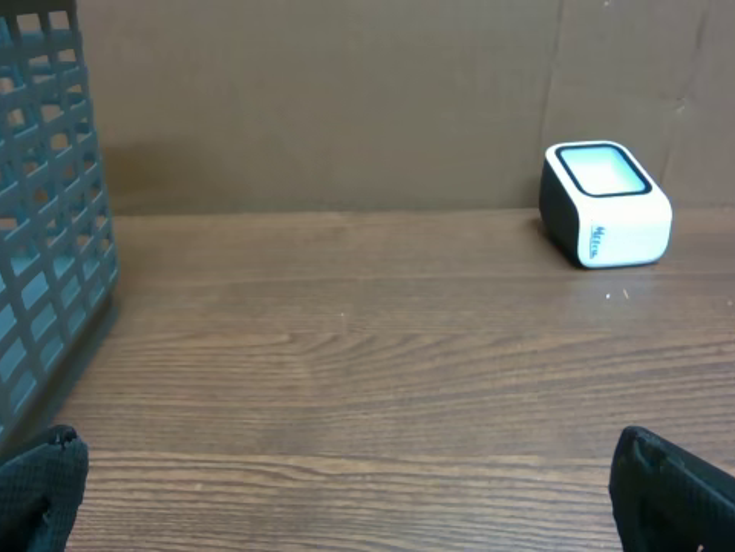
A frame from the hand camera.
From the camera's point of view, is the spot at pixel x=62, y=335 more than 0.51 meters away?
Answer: No.
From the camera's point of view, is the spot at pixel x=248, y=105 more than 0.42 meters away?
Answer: Yes.
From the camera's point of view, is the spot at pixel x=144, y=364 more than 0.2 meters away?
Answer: Yes.
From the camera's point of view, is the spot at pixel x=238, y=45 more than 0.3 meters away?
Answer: Yes.
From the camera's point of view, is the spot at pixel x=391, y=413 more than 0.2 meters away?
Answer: Yes.
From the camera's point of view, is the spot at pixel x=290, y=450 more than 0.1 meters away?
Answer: Yes.
